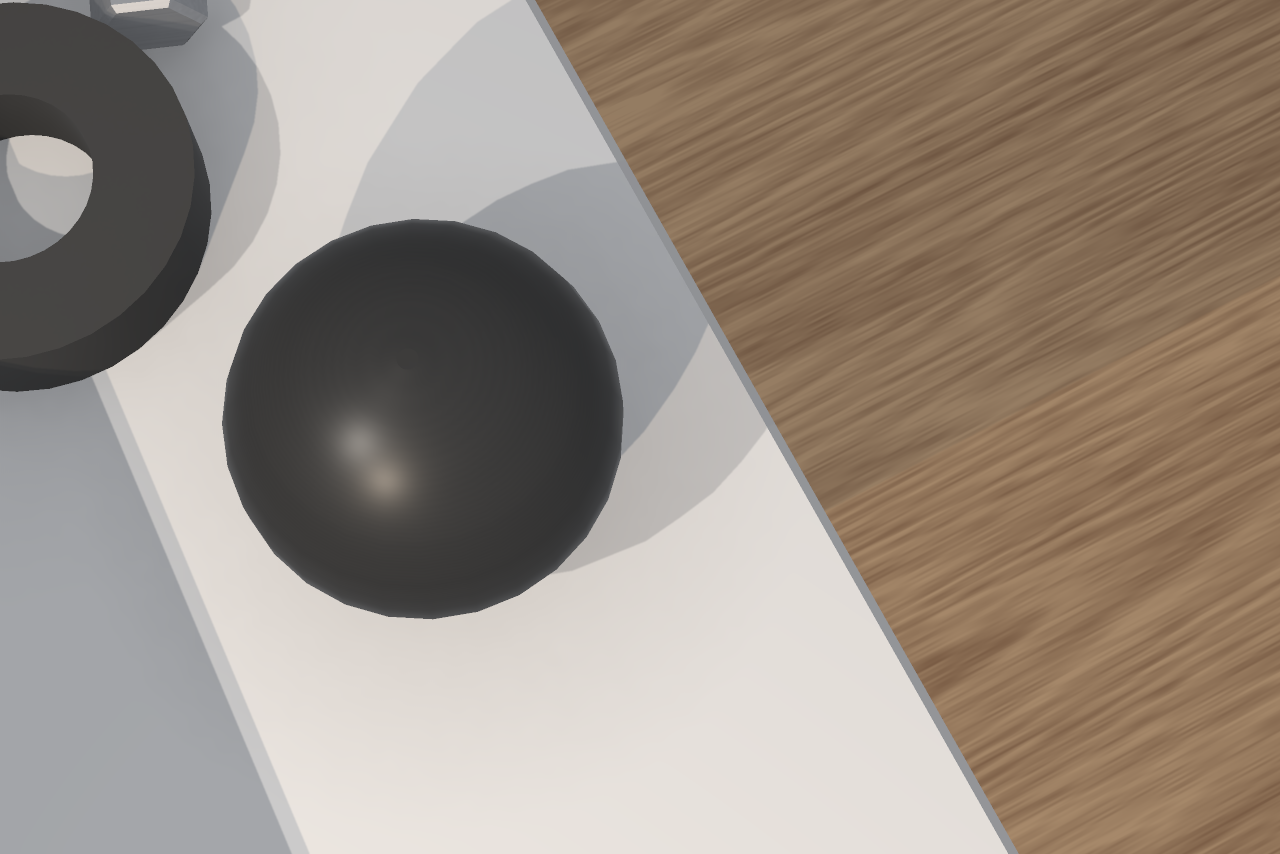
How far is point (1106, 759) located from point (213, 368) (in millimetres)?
974

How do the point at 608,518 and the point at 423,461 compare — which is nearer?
the point at 423,461

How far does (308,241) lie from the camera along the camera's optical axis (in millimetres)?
481

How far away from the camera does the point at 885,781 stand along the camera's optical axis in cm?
45.3

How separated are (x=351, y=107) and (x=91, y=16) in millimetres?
50

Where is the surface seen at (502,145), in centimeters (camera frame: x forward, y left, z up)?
(48.6, 2.6, 5.2)

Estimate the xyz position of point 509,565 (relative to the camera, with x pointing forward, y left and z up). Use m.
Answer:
(0.418, 0.021, -0.022)

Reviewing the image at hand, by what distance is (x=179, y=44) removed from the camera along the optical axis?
19.30 inches

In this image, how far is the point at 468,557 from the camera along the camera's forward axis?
16.27 inches

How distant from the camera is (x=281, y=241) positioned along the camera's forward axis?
481mm

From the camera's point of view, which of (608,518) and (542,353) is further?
(608,518)

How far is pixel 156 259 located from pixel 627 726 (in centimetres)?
11.7

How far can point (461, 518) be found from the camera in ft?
1.340

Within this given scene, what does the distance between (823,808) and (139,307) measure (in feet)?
0.488

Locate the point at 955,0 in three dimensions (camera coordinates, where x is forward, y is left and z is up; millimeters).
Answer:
(1496, -181, 244)

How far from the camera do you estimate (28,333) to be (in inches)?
17.96

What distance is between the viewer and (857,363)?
1435mm

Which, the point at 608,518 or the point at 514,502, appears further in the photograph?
the point at 608,518

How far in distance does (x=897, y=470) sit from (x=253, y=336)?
40.09 inches

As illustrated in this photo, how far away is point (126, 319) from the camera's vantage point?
46.1cm

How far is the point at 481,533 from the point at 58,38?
0.436 ft
